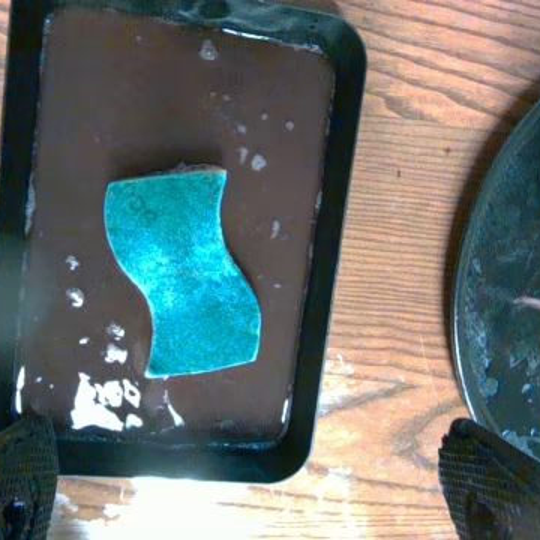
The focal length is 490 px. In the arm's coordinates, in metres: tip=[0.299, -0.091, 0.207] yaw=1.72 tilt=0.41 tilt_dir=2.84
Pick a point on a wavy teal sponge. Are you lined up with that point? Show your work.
Wavy teal sponge: pixel (183, 270)
Spot straight below the gripper: (186, 299)
Error right in the picture ≈ -0.001 m
Error up in the picture ≈ 0.017 m
Picture right, in the arm's axes = (cos(yaw), sin(yaw)) = (cos(1.72), sin(1.72)) = (-0.149, 0.989)
Picture up, in the arm's axes = (-sin(yaw), cos(yaw)) = (-0.989, -0.149)
Move = error right · picture right + error up · picture up = -0.001 · (-0.149, 0.989) + 0.017 · (-0.989, -0.149) = (-0.017, -0.004) m
Target = tip + move = (0.299, -0.091) + (-0.017, -0.004) = (0.282, -0.095) m
Length of the move = √((-0.017)² + (-0.004)²) = 0.017 m
Lined up (within 0.02 m)? 0.017 < 0.02, so yes
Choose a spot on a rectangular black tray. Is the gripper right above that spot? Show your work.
Rectangular black tray: pixel (6, 225)
Spot straight below the gripper: (186, 299)
Error right in the picture ≈ -0.097 m
Error up in the picture ≈ 0.043 m
Picture right, in the arm's axes = (cos(yaw), sin(yaw)) = (cos(1.72), sin(1.72)) = (-0.149, 0.989)
Picture up, in the arm's axes = (-sin(yaw), cos(yaw)) = (-0.989, -0.149)
Move = error right · picture right + error up · picture up = -0.097 · (-0.149, 0.989) + 0.043 · (-0.989, -0.149) = (-0.028, -0.102) m
Target = tip + move = (0.299, -0.091) + (-0.028, -0.102) = (0.271, -0.193) m
Length of the move = √((-0.028)² + (-0.102)²) = 0.106 m
Lined up (within 0.02 m)? 0.106 ≥ 0.02, so no
